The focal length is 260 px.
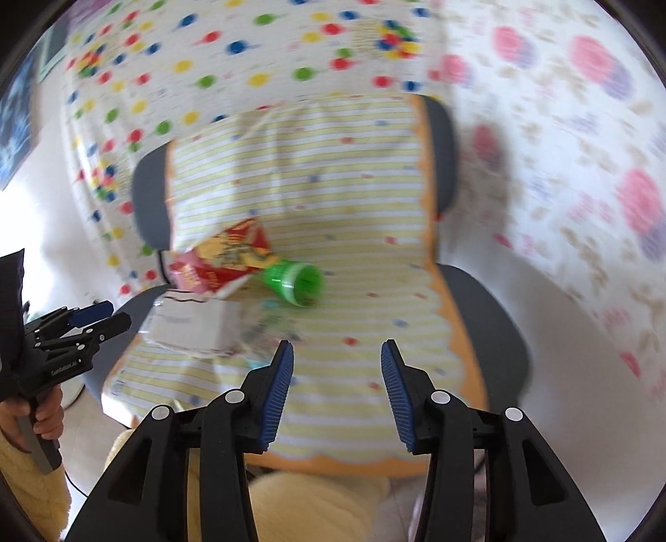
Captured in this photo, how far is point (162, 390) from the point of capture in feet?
0.917

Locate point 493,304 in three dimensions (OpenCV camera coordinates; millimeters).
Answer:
(249, 32, 348)

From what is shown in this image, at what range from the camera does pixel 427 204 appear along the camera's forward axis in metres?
0.457

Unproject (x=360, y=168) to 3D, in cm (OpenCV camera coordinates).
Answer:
(4.7, -21.8, 44.7)

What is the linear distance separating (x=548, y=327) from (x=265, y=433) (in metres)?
0.683

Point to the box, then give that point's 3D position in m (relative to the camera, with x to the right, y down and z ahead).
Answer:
[221,259], at (-0.191, -0.042, 0.399)

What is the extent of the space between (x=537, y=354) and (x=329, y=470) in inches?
24.33

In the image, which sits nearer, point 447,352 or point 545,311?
point 447,352

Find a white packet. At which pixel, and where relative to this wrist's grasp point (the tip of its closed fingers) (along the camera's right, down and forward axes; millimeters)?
(192, 329), offset (-221, 33, 216)

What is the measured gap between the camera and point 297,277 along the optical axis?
37.6 centimetres

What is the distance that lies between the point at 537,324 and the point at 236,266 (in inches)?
28.11

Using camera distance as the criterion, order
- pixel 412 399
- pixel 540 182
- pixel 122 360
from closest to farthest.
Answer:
pixel 412 399 → pixel 122 360 → pixel 540 182

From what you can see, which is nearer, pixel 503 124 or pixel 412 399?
pixel 412 399

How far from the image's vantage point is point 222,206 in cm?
47.1

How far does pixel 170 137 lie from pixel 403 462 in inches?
34.78

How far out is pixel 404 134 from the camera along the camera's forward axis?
1.359 feet

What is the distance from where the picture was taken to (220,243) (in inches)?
15.57

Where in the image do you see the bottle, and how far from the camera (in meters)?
(294, 282), 0.371 meters

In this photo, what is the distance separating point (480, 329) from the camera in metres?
0.313

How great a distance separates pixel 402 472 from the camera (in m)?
0.221
